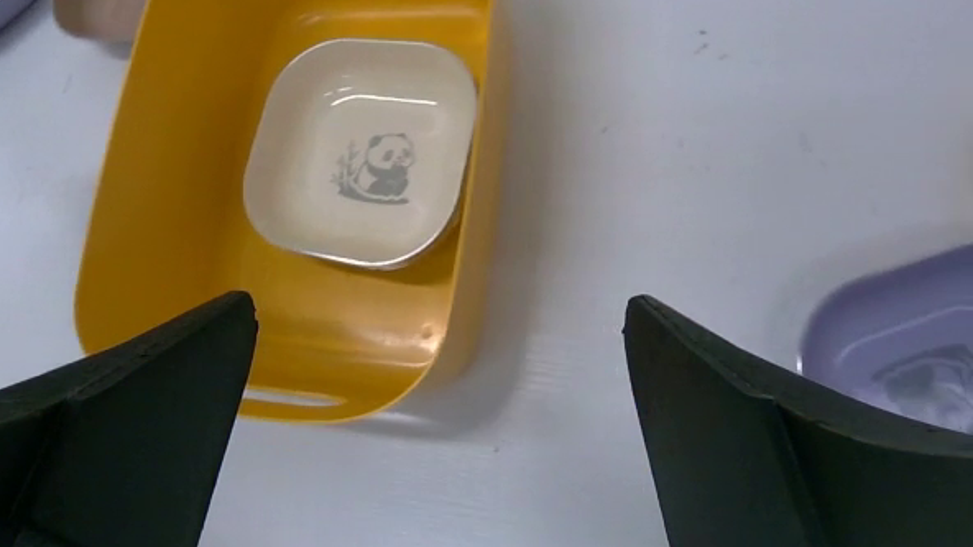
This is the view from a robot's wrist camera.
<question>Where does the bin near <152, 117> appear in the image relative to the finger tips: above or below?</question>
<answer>above</answer>
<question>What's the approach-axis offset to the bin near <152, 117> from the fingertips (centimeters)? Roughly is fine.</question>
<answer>21 centimeters</answer>
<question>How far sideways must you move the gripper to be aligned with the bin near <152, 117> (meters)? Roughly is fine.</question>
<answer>left 0.18 meters</answer>
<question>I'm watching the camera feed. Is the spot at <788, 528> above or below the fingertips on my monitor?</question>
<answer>below</answer>
